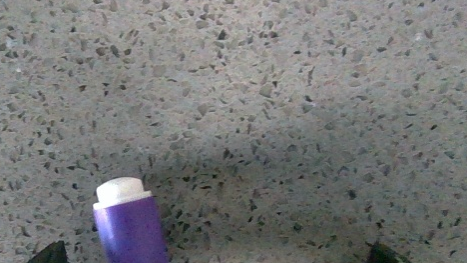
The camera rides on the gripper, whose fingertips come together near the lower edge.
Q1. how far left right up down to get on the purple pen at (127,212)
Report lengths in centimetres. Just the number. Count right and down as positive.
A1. [-2.1, -1.3]

